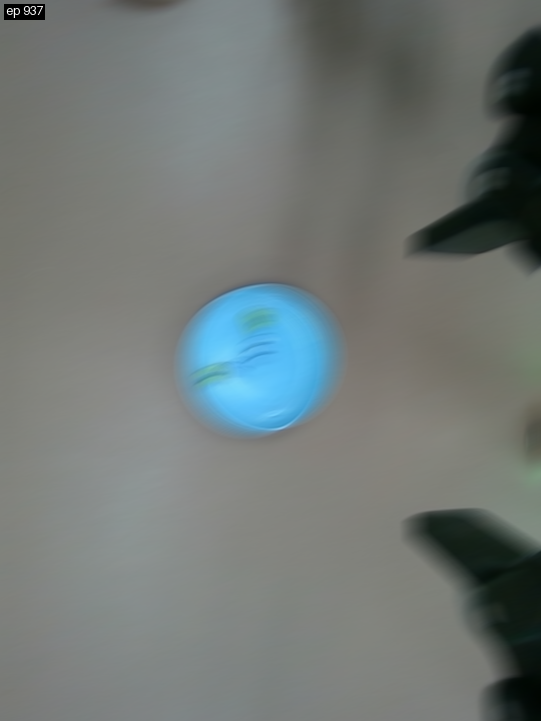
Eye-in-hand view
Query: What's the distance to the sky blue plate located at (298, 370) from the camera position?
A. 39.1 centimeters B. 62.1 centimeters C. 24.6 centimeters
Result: B
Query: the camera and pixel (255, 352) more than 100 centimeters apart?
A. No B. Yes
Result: A
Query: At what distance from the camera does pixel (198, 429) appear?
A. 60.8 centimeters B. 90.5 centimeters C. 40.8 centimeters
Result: A
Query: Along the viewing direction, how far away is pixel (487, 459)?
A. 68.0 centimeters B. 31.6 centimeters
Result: A
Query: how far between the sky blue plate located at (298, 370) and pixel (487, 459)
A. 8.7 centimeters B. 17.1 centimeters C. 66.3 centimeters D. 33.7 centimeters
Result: D
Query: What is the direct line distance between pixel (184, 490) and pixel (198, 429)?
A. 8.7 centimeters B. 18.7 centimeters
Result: A
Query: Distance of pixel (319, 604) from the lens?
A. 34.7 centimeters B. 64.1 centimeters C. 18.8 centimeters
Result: B
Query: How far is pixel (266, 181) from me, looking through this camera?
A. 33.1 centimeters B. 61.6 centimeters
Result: B
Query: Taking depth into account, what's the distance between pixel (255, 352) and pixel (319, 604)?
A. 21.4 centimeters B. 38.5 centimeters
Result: B
